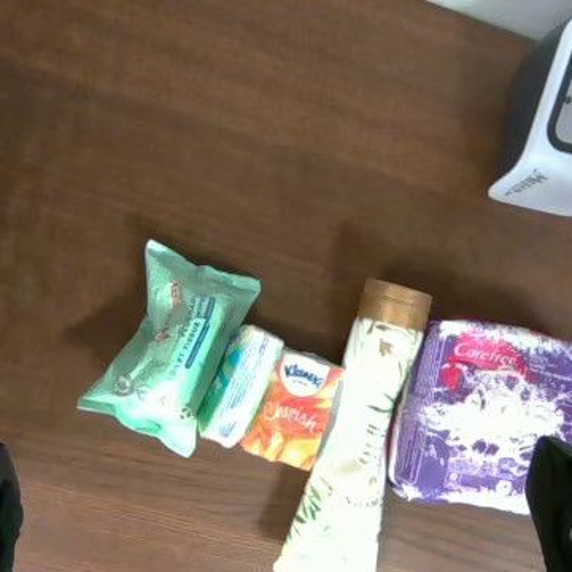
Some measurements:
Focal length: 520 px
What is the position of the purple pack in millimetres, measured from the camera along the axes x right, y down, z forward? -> (147, 66, 335)
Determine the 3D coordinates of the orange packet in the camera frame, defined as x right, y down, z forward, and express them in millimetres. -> (10, 91, 347)
